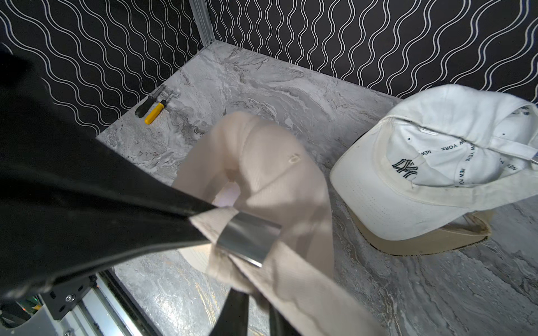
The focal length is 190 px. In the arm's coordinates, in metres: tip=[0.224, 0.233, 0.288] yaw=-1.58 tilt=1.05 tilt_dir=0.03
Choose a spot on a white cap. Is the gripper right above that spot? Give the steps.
White cap: pixel (441, 162)
Going straight down, the gripper lands at: (262, 271)
Offset right in the picture ≈ 0.280 m
Offset up in the picture ≈ 0.163 m
Picture right, in the arm's axes = (cos(yaw), sin(yaw)) = (cos(-1.58), sin(-1.58)) = (-0.009, -1.000)
Picture up, in the arm's axes = (-sin(yaw), cos(yaw)) = (1.000, -0.009)
Move = offset right · picture right + offset up · picture up = 0.280 · (-0.009, -1.000) + 0.163 · (1.000, -0.009) = (0.160, -0.281) m
Target = tip + move = (0.224, 0.233) + (0.160, -0.281) = (0.384, -0.048) m
Length of the move = √(0.160² + (-0.281)²) = 0.323 m
Lined up (within 0.02 m)? 0.323 ≥ 0.02, so no
